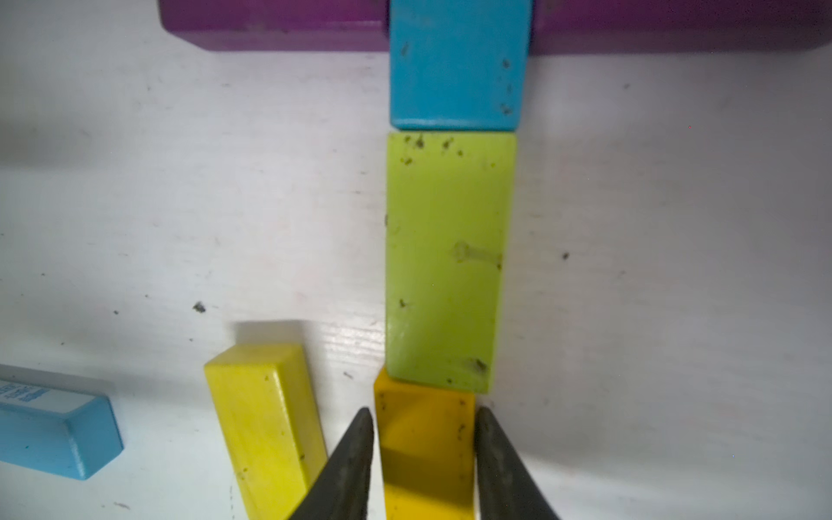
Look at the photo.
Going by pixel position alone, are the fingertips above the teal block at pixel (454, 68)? no
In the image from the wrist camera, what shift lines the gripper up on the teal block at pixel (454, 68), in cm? 0.7 centimeters right, then 9.4 centimeters up
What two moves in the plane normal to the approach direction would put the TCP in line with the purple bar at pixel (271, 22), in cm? 3.5 centimeters left, then 10.4 centimeters up
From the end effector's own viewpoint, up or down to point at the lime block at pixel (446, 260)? up
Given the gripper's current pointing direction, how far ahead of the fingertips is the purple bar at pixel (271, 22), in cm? 2.2 centimeters
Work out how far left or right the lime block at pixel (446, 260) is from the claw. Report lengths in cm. 0.6 centimeters right
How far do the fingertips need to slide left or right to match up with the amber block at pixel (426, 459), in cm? 0.2 centimeters right
